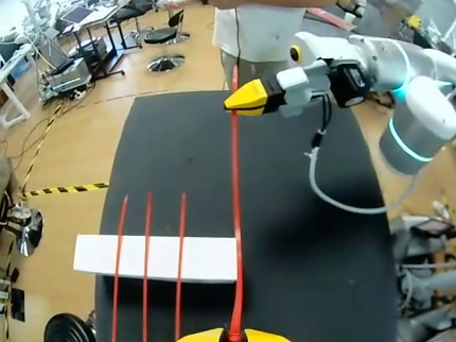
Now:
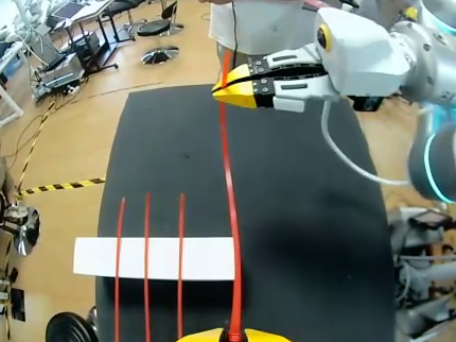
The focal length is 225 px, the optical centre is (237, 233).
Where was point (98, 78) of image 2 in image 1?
[104, 83]
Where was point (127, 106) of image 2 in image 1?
[133, 111]
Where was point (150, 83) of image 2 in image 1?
[156, 90]
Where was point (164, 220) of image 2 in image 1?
[167, 222]
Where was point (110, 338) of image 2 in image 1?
[107, 337]
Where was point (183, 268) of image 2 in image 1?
[183, 267]
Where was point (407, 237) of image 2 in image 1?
[409, 246]
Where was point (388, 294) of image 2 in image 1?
[390, 297]
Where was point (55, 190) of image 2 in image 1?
[59, 193]
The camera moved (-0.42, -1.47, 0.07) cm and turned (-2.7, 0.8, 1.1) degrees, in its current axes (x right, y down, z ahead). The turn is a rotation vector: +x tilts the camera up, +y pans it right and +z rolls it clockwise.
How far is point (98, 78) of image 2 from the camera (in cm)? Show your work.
Same point in image 1: (104, 83)
Lens distortion: too large to triangulate
Depth by eye ~ 149.7 cm
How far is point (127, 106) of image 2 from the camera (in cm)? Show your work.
Same point in image 1: (133, 111)
Lens distortion: too large to triangulate
Depth by eye ~ 50.4 cm
